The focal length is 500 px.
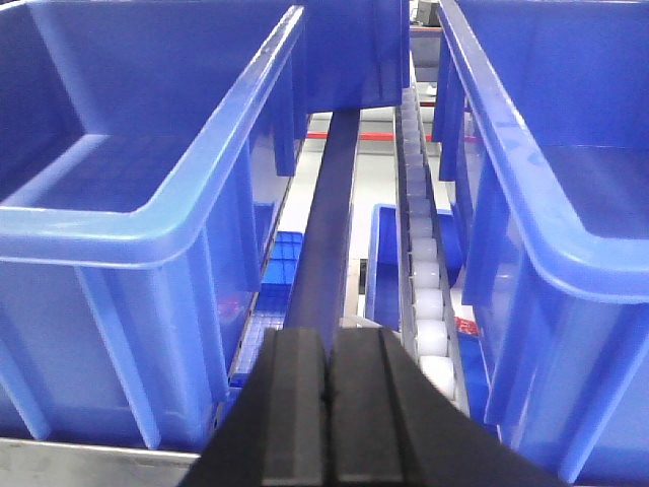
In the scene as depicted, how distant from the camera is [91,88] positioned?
0.638 m

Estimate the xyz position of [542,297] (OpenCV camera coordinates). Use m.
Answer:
(0.098, 0.032, 0.225)

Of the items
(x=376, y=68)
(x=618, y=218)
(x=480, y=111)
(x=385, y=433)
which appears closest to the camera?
(x=385, y=433)

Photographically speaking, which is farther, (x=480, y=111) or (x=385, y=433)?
(x=480, y=111)

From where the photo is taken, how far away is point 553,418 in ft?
0.787

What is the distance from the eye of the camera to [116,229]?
0.618 feet

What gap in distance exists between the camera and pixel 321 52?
620 mm

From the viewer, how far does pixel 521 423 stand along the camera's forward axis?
25.4cm

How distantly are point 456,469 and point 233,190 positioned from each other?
0.258 meters

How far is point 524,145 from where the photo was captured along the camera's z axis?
0.247 m

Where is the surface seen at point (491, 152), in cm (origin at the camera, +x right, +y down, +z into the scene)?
(8.9, -3.9, 26.4)

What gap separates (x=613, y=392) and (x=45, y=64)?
0.664 meters

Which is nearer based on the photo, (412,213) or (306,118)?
(412,213)

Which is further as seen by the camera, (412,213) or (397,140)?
(397,140)

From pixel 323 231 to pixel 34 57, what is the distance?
42.4 centimetres

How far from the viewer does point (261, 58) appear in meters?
0.374

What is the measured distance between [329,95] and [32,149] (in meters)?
0.365

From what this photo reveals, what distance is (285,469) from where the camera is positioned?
2.73 inches

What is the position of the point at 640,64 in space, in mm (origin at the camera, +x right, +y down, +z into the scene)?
(350, -179, 556)

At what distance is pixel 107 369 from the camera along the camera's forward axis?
0.251 metres

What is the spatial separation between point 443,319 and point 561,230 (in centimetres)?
23.0

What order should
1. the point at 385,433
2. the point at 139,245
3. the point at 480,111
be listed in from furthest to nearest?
the point at 480,111
the point at 139,245
the point at 385,433

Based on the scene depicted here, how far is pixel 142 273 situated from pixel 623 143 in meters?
0.601
